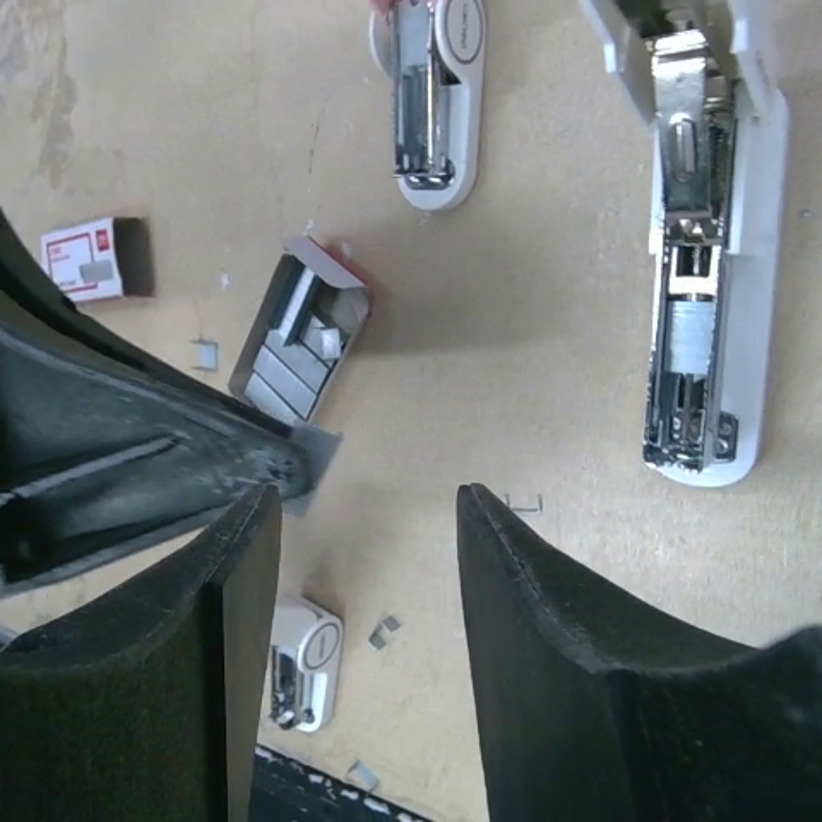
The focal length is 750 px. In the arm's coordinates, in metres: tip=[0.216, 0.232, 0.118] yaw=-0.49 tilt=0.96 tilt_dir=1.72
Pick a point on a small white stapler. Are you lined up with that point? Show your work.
Small white stapler: at (690, 59)
Spot straight below the gripper: (596, 425)
Error right in the image ~ 0.039 m
Error up in the image ~ 0.089 m
Image right, in the arm's axes = (cos(yaw), sin(yaw)) = (cos(-0.49), sin(-0.49)) = (0.882, -0.471)
Image up, in the arm's axes = (-sin(yaw), cos(yaw)) = (0.471, 0.882)
Move = error right * image right + error up * image up = 0.039 * (0.882, -0.471) + 0.089 * (0.471, 0.882) = (0.076, 0.060) m
New position = tip + move = (0.216, 0.232) + (0.076, 0.060) = (0.292, 0.292) m
Distance to move = sqrt(0.076**2 + 0.060**2) = 0.097 m
Lined up (within 0.02 m)? 0.097 >= 0.02, so no
